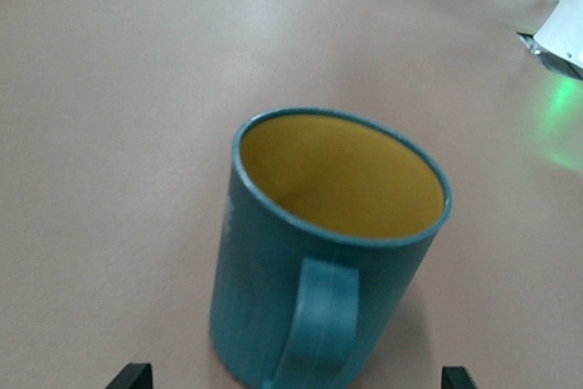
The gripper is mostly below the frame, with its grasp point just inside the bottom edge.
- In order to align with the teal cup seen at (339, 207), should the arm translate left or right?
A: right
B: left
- A
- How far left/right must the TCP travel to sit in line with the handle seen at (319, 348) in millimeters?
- right 7mm
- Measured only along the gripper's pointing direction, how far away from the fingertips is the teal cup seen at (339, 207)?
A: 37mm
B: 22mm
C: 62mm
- C
